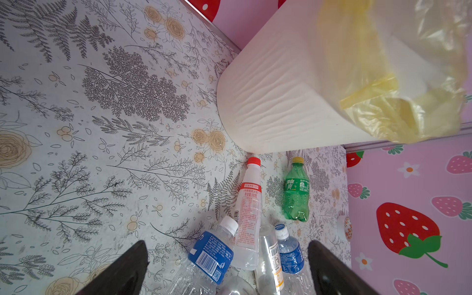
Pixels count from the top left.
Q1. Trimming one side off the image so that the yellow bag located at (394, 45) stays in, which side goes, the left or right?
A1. left

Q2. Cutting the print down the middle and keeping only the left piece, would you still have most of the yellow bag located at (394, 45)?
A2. no

